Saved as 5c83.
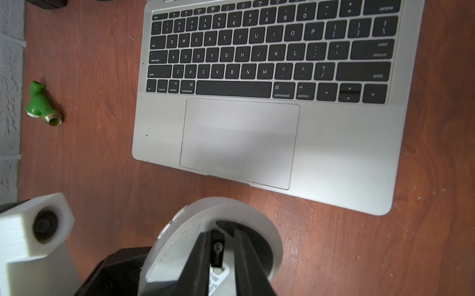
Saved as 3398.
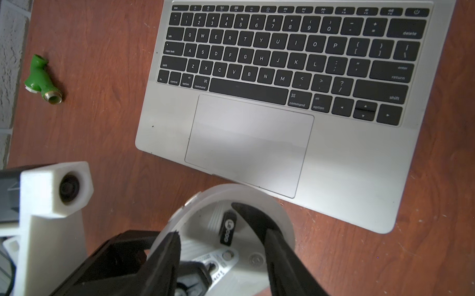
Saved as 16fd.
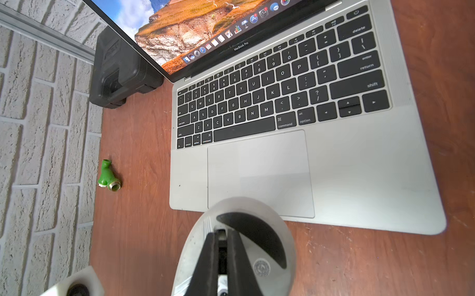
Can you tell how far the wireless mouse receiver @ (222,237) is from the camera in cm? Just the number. 8.9
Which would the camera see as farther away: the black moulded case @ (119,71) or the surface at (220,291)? black moulded case @ (119,71)
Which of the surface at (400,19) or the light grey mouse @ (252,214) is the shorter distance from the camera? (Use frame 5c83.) light grey mouse @ (252,214)
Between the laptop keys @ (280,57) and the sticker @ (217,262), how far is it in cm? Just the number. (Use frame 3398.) 19.3
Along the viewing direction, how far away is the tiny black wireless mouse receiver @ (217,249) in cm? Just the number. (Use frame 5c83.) 8.6
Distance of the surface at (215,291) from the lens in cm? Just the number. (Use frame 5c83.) 9.7
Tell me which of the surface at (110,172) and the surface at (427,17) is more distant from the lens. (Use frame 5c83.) surface at (110,172)
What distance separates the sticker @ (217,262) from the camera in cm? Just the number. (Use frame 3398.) 10.3
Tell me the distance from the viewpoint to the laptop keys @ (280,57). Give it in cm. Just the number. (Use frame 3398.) 19.9
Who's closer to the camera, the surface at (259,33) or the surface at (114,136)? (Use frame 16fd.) surface at (259,33)
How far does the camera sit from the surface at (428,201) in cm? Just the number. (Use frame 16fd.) 14.8
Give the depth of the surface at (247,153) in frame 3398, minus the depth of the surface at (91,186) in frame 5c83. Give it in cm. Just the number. -7.3
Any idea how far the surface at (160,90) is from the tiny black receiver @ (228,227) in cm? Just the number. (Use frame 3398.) 20.5
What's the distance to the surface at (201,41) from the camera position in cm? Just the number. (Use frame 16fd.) 23.9
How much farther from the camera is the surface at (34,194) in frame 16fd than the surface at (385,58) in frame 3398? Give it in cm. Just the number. 23.4
